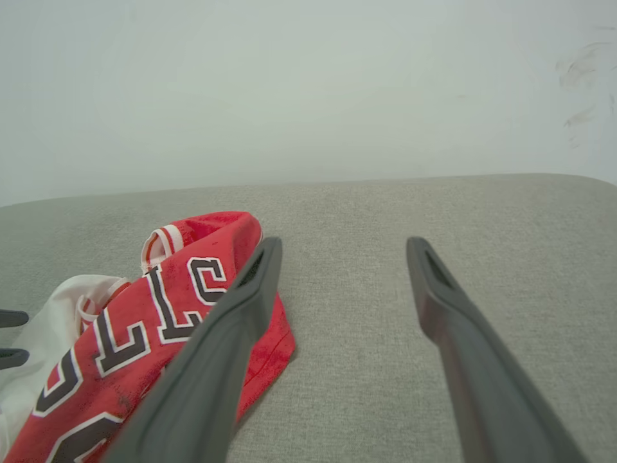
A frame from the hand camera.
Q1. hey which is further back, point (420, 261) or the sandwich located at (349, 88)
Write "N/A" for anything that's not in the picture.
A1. N/A

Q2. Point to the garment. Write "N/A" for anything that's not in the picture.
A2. (123, 335)

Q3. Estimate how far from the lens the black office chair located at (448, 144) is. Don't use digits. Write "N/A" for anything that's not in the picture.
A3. N/A

